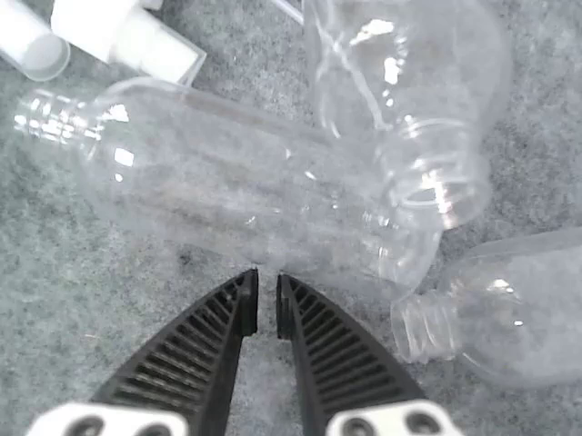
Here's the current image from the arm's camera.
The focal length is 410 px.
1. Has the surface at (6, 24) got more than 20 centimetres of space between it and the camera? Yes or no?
No
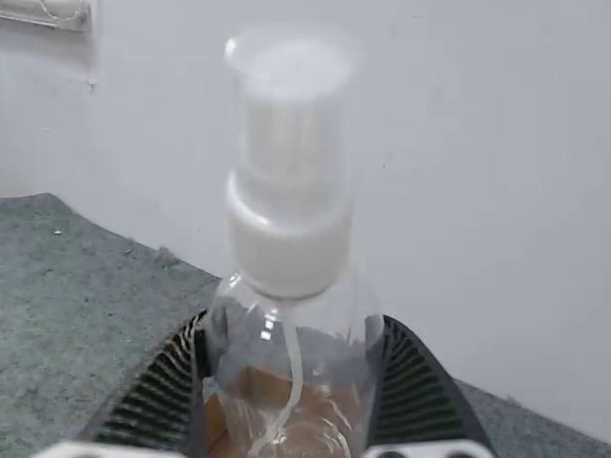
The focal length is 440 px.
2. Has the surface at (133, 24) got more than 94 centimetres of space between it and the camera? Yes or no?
No
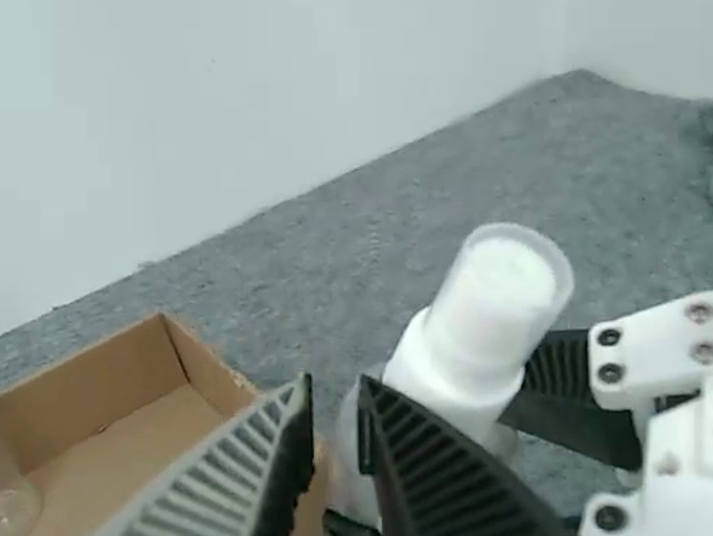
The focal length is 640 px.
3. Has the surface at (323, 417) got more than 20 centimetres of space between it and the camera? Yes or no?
Yes
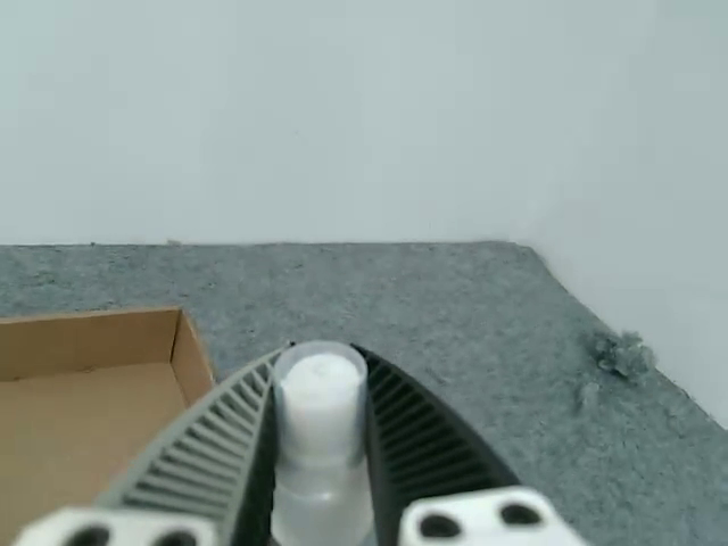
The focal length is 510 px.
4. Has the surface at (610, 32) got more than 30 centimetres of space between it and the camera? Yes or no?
Yes
